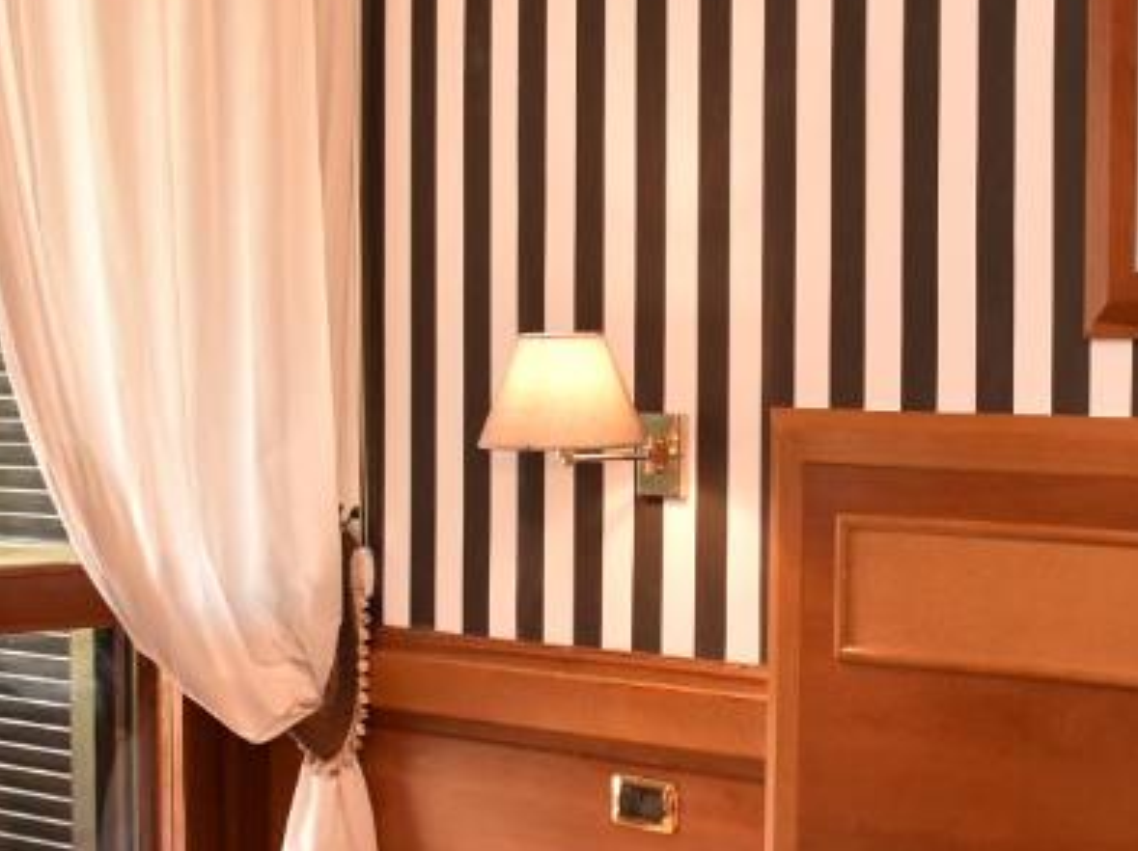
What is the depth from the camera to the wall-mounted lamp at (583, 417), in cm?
379.7
